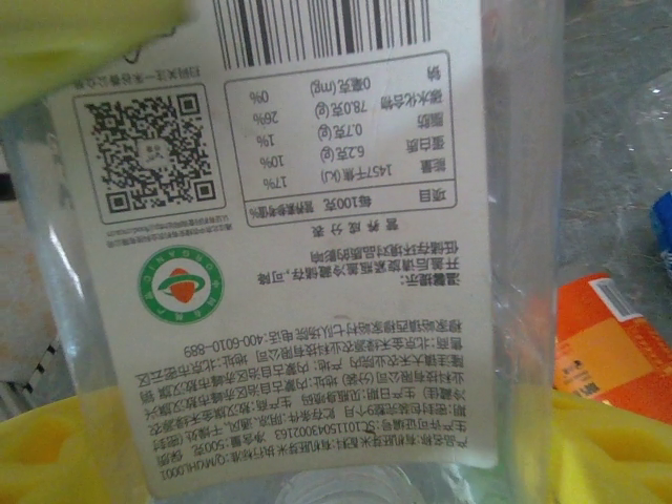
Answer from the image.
What's the depth to the point at (16, 323)? No need to be exact.
611 mm.
Where along the depth axis is the point at (614, 369), counting from the camera? No need to be exact.
190 mm.
Find the depth of the point at (652, 366). No need to be exact.
186 mm.
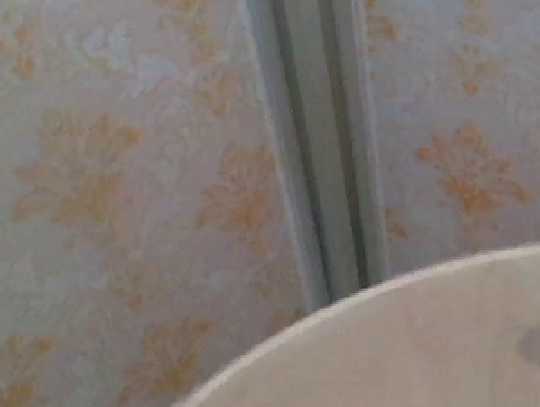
What's the depth to the point at (130, 24)? No need to be exact.
269 mm.
Where along the depth axis is the point at (519, 371), counting from the camera? No need to be exact.
207 mm.
Find the depth of the point at (89, 380). No need to be exact.
324 mm.
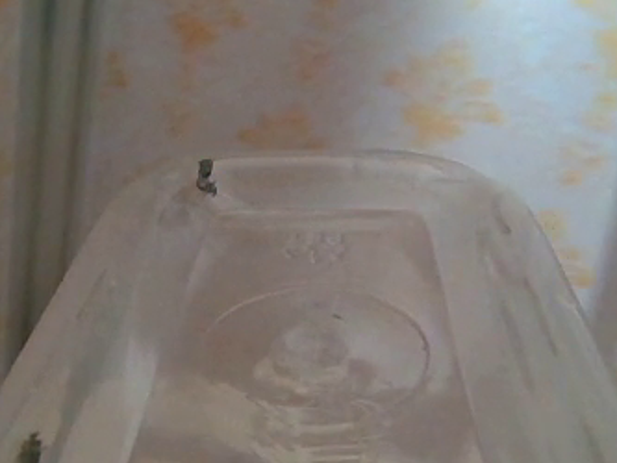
What's the depth to the point at (306, 136)? No need to be exact.
401 mm.
Where along the depth axis is the point at (590, 193), counting from the camera? No need to be exact.
348 mm.
Find the depth of the point at (553, 236). No need to be exact.
363 mm.
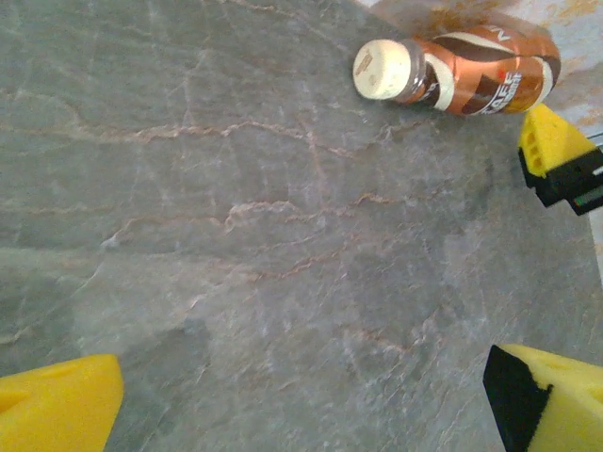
What's the depth to the point at (251, 103)? No need to be exact.
180 mm.
Where along the depth axis is the point at (516, 31), counting from the camera? No need to be exact.
252 mm.
Find the depth of the point at (369, 353). No need to be exact.
196 mm.
